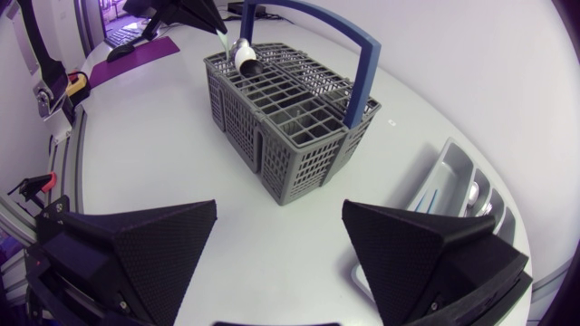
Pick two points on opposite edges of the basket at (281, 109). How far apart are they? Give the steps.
True size ~ 18.1 cm
Edges: (233, 146), (330, 69)
Size in the image = sqrt((330 - 233)**2 + (146 - 69)**2) = 124 px
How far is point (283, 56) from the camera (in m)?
0.291
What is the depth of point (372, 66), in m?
0.153
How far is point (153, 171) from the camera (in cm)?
27.2
